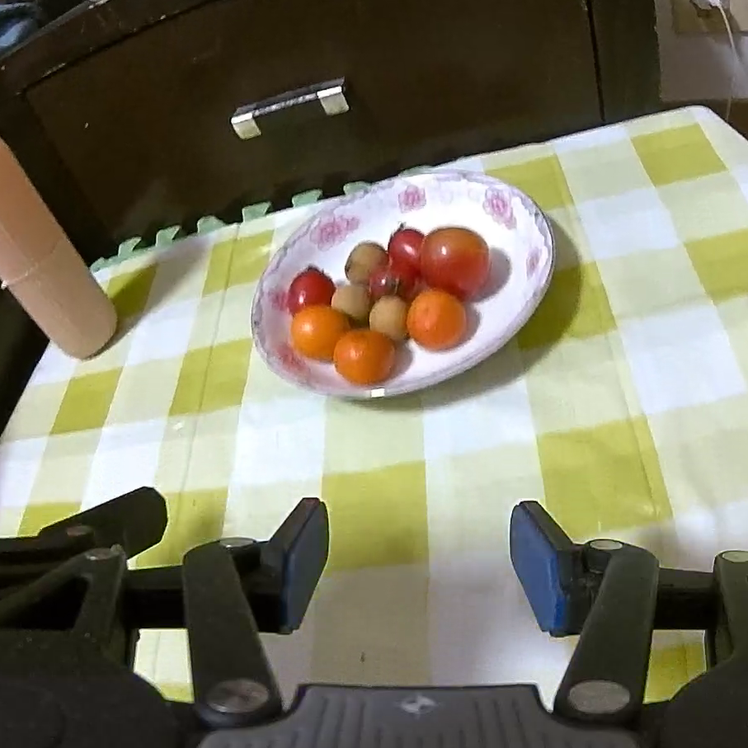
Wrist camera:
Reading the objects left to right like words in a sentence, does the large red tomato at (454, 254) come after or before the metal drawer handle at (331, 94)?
after
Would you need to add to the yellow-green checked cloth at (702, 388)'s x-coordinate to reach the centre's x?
no
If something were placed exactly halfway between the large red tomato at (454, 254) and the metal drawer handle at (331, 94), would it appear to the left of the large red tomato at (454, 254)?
yes
